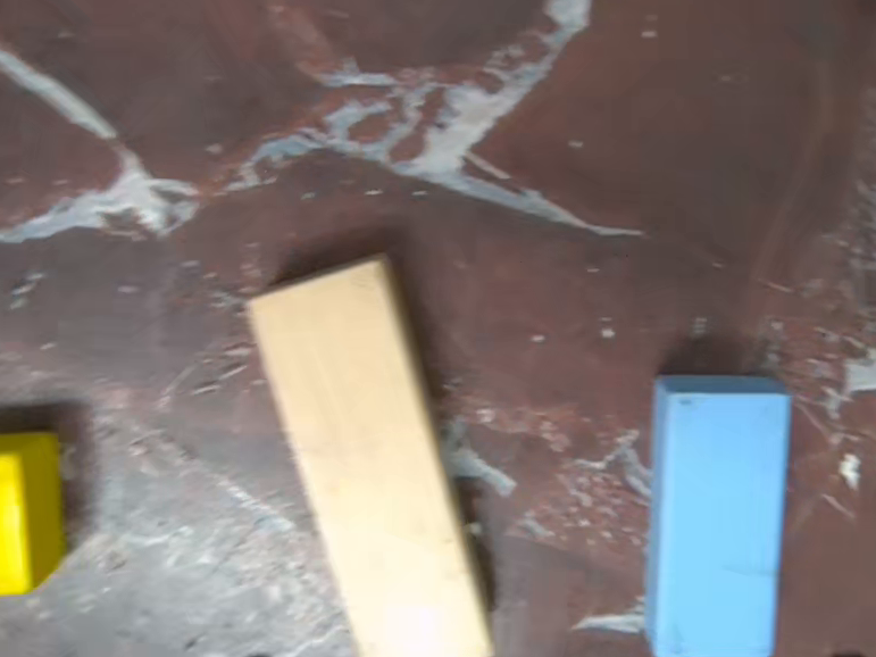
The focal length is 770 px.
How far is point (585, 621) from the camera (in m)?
0.19
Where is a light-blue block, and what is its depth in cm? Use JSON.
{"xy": [718, 515], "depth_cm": 17.8}
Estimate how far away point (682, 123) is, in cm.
18.2
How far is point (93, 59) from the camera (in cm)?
16.9
